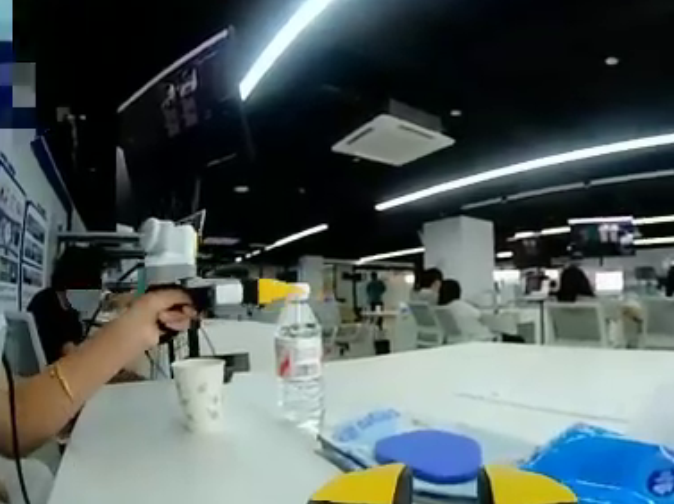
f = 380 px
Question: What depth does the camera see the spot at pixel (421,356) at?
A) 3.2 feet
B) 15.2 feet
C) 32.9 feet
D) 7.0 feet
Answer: A)

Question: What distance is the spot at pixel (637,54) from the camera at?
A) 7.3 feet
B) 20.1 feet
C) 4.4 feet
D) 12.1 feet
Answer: A)

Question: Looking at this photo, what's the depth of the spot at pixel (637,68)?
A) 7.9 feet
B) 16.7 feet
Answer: A)

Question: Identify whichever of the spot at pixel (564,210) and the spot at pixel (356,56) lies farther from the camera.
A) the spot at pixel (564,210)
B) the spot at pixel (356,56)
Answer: A)

